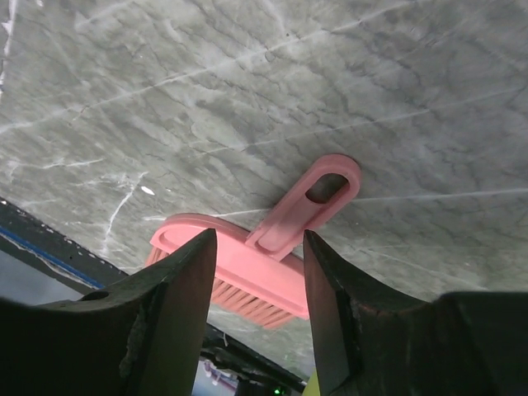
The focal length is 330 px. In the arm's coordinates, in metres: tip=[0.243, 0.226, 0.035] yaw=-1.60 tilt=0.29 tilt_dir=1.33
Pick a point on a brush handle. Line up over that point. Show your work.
Brush handle: at (275, 237)
Where the gripper would land: (269, 209)
Offset right in the picture ≈ 0.004 m
Offset up in the picture ≈ -0.021 m
Picture right, in the arm's axes = (cos(yaw), sin(yaw)) = (cos(-1.60), sin(-1.60)) = (-0.029, -1.000)
Picture up, in the arm's axes = (-sin(yaw), cos(yaw)) = (1.000, -0.029)
Move = offset right × picture right + offset up × picture up = 0.004 × (-0.029, -1.000) + (-0.021) × (1.000, -0.029) = (-0.021, -0.003) m
Target = tip + move = (0.243, 0.226) + (-0.021, -0.003) = (0.222, 0.223) m
Distance to move = √((-0.021)² + (-0.003)²) = 0.021 m
Already lined up (within 0.02 m)? 0.021 ≥ 0.02, so no
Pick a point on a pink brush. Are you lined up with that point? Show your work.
Pink brush: at (259, 276)
Where the gripper would land: (269, 209)
Offset right in the picture ≈ -0.006 m
Offset up in the picture ≈ -0.065 m
Picture right, in the arm's axes = (cos(yaw), sin(yaw)) = (cos(-1.60), sin(-1.60)) = (-0.029, -1.000)
Picture up, in the arm's axes = (-sin(yaw), cos(yaw)) = (1.000, -0.029)
Move = offset right × picture right + offset up × picture up = -0.006 × (-0.029, -1.000) + (-0.065) × (1.000, -0.029) = (-0.065, 0.008) m
Target = tip + move = (0.243, 0.226) + (-0.065, 0.008) = (0.178, 0.234) m
Distance to move = √((-0.065)² + 0.008²) = 0.065 m
Lined up (within 0.02 m)? 0.065 ≥ 0.02, so no
